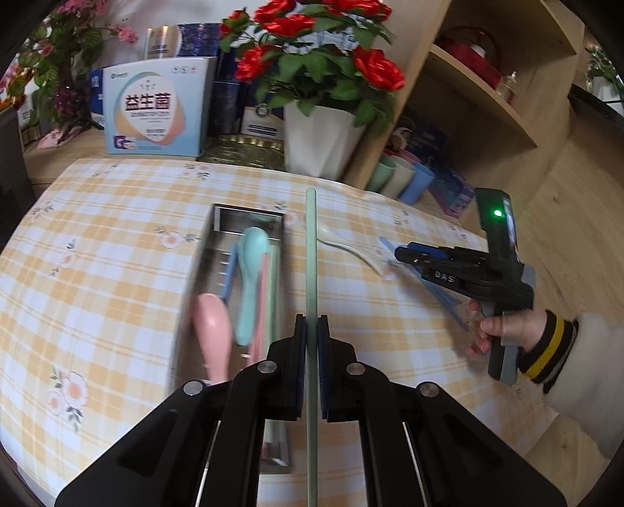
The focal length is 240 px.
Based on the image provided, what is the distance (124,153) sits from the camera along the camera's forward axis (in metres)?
0.418

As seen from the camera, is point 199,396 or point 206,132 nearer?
point 199,396

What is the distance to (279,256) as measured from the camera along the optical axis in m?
0.269

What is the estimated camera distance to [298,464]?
0.156 meters

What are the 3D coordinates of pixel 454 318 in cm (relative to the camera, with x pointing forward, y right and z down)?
(33.3, 23.5, 9.7)

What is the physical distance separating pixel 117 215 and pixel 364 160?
447mm

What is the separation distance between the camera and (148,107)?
354 mm

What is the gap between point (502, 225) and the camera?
0.162 m

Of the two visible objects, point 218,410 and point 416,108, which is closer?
point 218,410

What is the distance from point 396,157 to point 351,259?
13.58 inches

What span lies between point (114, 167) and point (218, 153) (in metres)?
0.253

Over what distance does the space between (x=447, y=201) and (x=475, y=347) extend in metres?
0.554

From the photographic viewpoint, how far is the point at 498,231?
0.166 m

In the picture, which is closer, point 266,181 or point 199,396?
point 199,396

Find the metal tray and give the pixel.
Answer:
[203, 273]

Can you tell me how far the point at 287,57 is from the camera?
0.236 metres

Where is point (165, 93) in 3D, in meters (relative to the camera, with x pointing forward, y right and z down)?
(0.341, -0.301, -0.346)

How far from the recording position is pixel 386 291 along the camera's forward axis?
0.329 m
